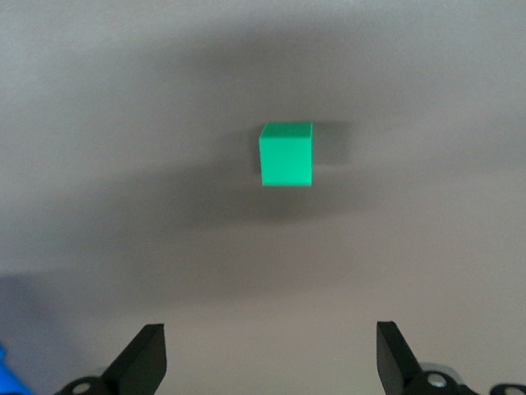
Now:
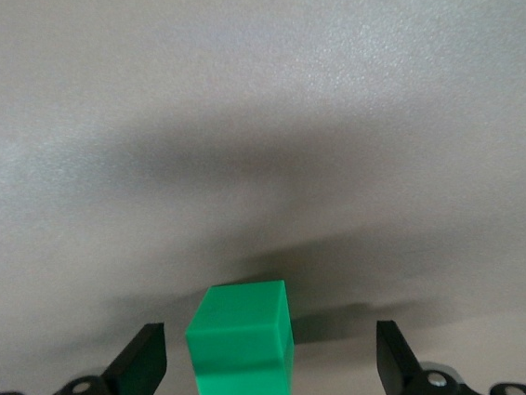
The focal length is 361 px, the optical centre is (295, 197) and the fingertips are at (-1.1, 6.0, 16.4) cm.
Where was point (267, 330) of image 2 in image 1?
[303, 140]
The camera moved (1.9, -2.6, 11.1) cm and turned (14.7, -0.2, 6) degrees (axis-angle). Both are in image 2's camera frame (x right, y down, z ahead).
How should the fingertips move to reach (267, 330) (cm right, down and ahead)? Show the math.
Same point in image 1: (303, 140)
Lens distortion: small
Without the rotation = (303, 140) rotated by (-14.7, 0.2, -6) degrees = (303, 232)
Parallax in y = 232 - 330 = -98 px
Pixels from centre = 232 - 197 = 35 px
Depth = (focal length * move down - pixels from centre * move ahead) / parallax = (361 * (-2.6) - 35 * 11.1) / (-98) = (-938.6 - 388.5) / (-98) = -1327.1 / (-98) = 13.5 cm
Right of the camera = (x - centre x) * depth / focal length = (267 - 295) * 13.5 / 361 = -1.0 cm
Down from the camera = (y - centre y) * depth / focal length = (330 - 197) * 13.5 / 361 = 5.0 cm
Offset = (right, down, depth) - fingertips = (-1.0, 5.0, 13.5) - (-1.1, 6.0, 16.4) = (0.1, -1.0, -2.9) cm
Between the fingers? maybe
